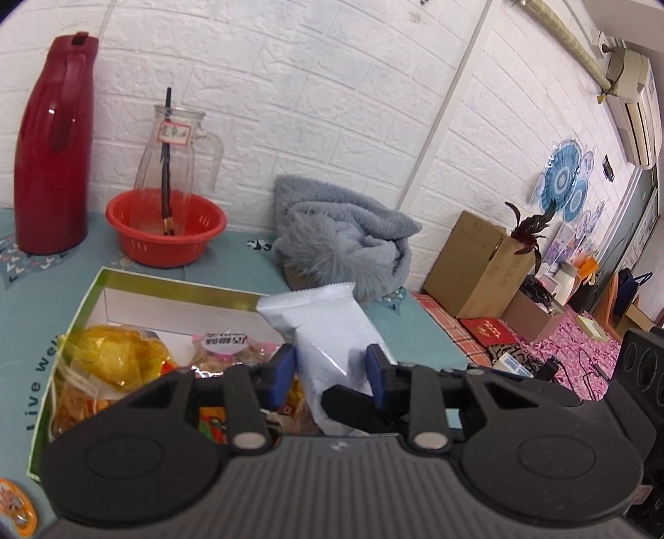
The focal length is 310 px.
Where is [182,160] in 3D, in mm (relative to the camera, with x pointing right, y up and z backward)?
(-225, 163, -371)

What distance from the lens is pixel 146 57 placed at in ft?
1.02

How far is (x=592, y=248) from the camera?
1419mm

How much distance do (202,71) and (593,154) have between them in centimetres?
143.3

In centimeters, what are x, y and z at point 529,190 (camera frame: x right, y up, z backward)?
(61.8, 28.2, -85.7)

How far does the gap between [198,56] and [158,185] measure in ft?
0.71

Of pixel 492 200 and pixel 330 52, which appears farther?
pixel 492 200

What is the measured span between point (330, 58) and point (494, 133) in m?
0.47

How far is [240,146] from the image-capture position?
1.552ft

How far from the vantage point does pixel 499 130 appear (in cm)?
67.0

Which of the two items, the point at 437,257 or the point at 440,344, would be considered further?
the point at 437,257

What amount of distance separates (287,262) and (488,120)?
0.61m

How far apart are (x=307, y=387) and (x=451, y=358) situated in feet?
1.27

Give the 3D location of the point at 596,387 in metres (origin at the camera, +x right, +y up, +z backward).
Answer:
(0.924, -0.403, -0.780)

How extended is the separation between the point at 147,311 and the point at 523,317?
97.0 centimetres

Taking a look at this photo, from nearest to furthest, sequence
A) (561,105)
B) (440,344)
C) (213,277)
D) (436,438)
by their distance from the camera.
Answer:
(436,438) < (213,277) < (440,344) < (561,105)

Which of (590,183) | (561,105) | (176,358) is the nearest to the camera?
(176,358)

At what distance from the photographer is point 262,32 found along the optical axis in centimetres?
36.8

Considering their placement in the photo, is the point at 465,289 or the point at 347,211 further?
the point at 465,289

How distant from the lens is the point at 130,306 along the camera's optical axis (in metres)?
0.26

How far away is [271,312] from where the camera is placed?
0.15 m

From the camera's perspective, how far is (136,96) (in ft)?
1.12

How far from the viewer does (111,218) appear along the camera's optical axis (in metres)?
0.32
